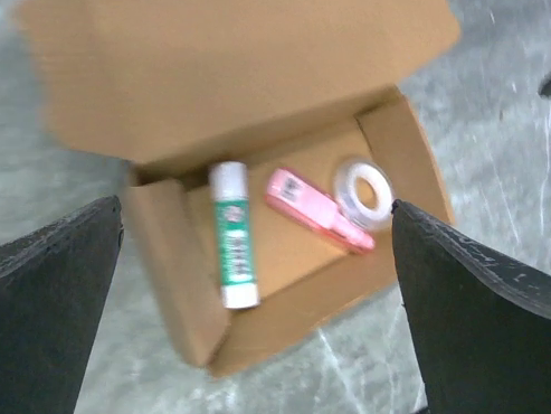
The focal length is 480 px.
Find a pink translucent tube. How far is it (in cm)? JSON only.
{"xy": [294, 196], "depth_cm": 29.9}
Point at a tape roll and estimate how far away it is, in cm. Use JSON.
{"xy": [369, 216], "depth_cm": 32.0}
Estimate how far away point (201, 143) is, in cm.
24.6
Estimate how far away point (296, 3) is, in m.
0.27
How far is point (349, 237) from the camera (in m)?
0.31
